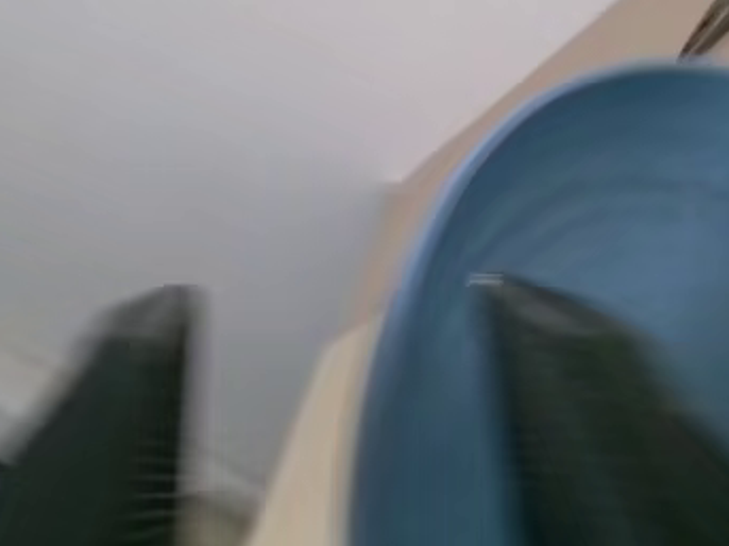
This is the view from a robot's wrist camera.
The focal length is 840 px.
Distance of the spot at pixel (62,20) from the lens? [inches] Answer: Approximately 30.9 inches.
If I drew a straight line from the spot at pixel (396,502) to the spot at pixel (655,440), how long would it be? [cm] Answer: That's roughly 2.7 centimetres.
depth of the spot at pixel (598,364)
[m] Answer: 0.078 metres from the camera.
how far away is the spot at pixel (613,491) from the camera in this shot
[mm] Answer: It's about 68 millimetres away.
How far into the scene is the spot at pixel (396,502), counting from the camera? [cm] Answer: Somewhere near 8.6 centimetres.
